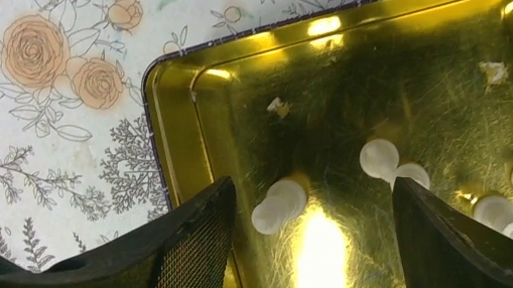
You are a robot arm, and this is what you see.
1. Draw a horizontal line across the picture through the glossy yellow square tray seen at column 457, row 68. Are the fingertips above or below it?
Below.
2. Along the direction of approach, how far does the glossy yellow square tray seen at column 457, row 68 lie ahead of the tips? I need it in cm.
7.1 cm.
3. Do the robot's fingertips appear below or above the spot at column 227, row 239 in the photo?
Above.
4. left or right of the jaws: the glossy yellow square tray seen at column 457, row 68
Right.
